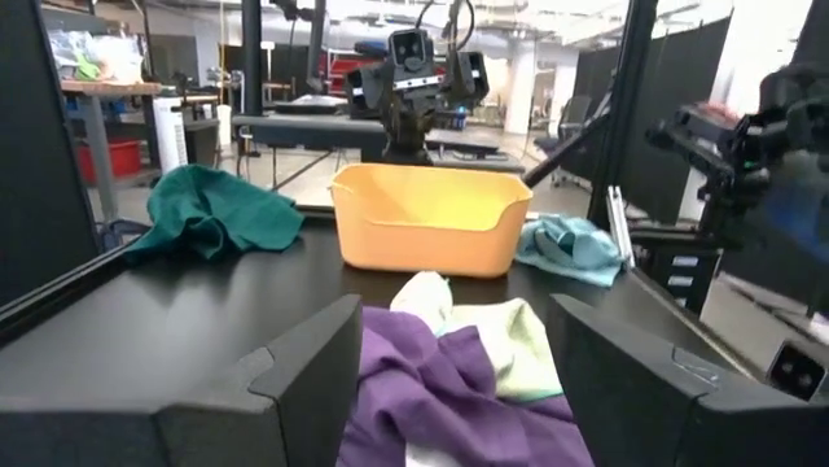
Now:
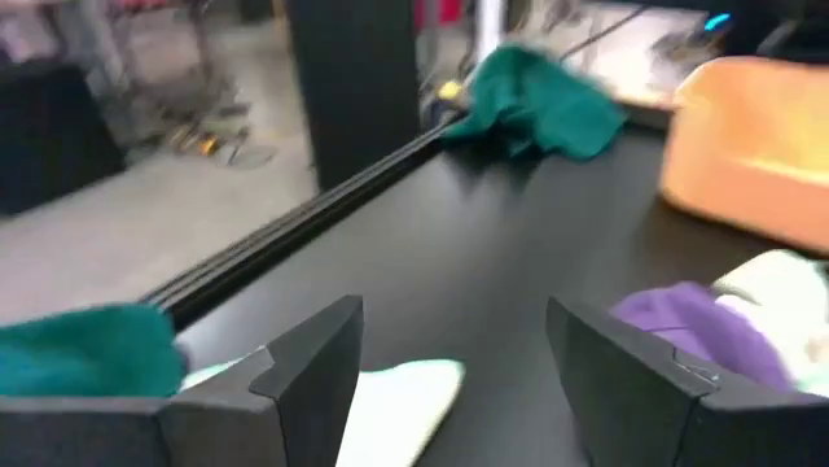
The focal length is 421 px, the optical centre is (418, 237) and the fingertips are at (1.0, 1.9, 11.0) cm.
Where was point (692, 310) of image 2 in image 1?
[380, 319]
